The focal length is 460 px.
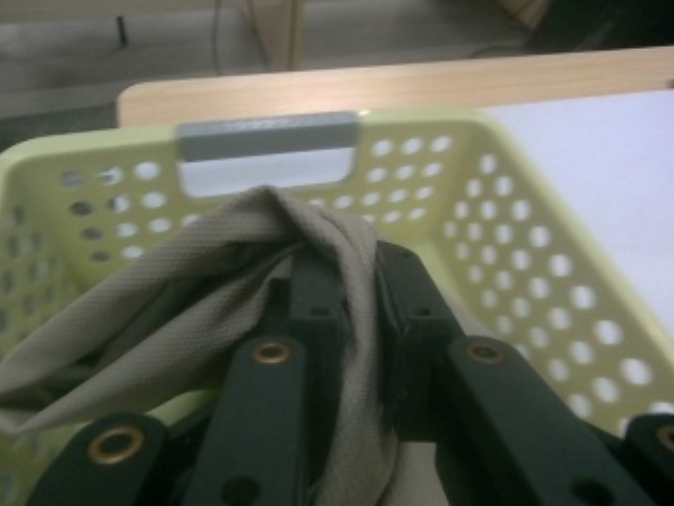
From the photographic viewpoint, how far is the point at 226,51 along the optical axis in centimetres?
151.8

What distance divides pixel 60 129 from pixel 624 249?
52.19 inches

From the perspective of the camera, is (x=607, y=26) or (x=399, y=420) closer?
(x=399, y=420)

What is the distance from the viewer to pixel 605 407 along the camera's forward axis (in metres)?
0.17

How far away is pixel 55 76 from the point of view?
4.307 ft

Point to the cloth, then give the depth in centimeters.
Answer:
(177, 317), 10.1 centimeters

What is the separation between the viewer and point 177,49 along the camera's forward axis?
148.6 centimetres

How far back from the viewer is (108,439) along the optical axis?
0.06 m

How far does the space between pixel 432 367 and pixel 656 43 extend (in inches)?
64.37

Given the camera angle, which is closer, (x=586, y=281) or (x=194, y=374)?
(x=194, y=374)

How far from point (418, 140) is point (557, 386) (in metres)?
0.12

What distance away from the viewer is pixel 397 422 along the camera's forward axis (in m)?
0.08

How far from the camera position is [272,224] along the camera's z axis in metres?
0.10

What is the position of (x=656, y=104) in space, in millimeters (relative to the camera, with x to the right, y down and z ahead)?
(277, -129, 414)

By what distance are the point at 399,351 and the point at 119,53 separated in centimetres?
166.7

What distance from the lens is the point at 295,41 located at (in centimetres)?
144.7

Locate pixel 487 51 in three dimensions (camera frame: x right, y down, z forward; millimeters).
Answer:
(586, -788, 1823)
